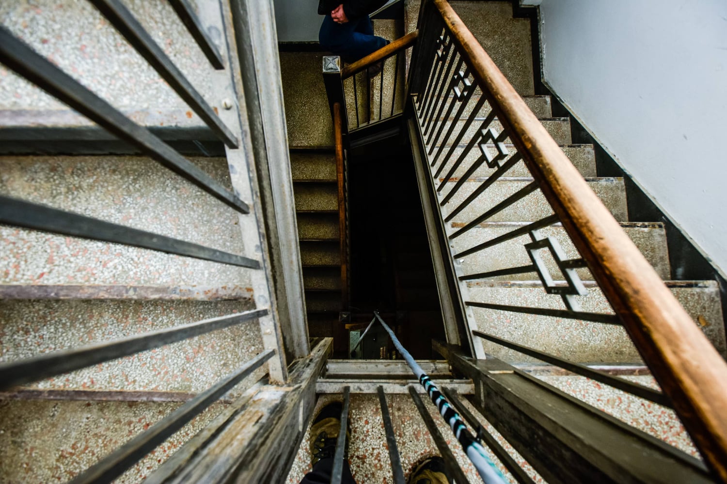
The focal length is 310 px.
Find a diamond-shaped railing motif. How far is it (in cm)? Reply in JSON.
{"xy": [562, 265], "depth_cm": 80.9}
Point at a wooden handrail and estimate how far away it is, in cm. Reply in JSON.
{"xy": [340, 201], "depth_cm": 239.6}
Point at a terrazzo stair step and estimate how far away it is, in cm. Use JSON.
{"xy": [520, 257], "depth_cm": 152.3}
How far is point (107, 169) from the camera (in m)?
1.072
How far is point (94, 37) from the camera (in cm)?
90.0
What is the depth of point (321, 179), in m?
2.677
